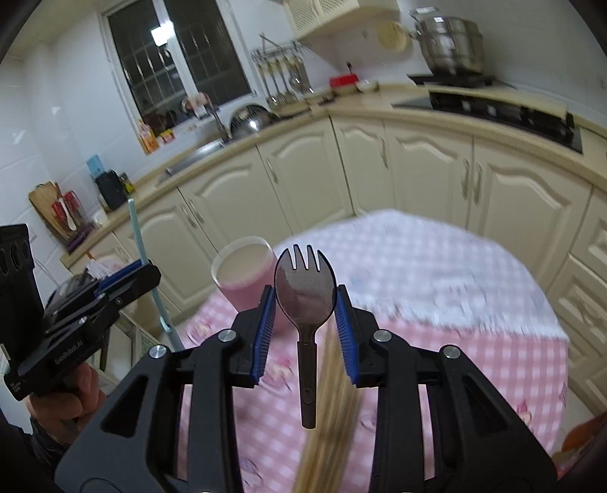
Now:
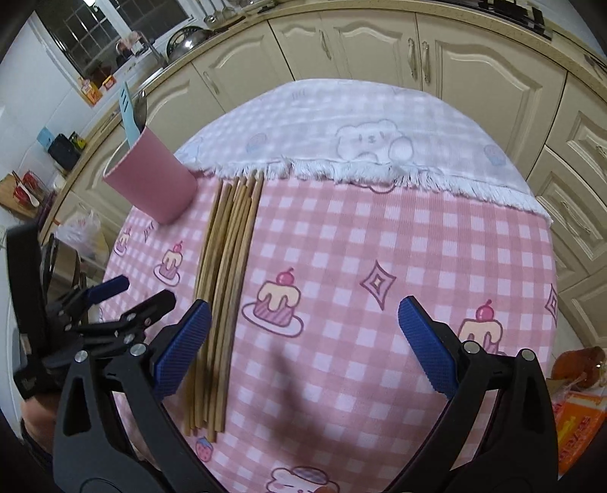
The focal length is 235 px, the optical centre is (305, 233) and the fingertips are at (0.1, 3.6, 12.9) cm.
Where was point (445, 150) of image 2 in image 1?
[507, 298]
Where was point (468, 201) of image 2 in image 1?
[518, 338]
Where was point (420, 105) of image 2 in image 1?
[489, 255]
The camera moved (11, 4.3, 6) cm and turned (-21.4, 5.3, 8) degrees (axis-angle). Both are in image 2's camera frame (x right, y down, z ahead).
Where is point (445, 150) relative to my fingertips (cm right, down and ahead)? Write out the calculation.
In image 1: (507, 298)
Lens distortion: too large to triangulate
Depth: about 18.4 cm
Right of the camera: about 13.3 cm
Down from the camera: about -7.9 cm
From the fingertips = (right, down, depth) - fingertips = (13.3, -7.9, 18.4) - (0.1, 3.6, 12.9) = (13.2, -11.5, 5.5) cm
Is that point where the fingertips would close? no
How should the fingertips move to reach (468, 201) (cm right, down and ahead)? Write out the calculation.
In image 1: (518, 338)
Lens distortion: too large to triangulate
Depth: about 15.8 cm
Right of the camera: about 13.4 cm
Down from the camera: about -2.6 cm
From the fingertips = (right, down, depth) - fingertips = (13.4, -2.6, 15.8) - (0.1, 3.6, 12.9) = (13.3, -6.2, 2.9) cm
Is that point where the fingertips would close? no
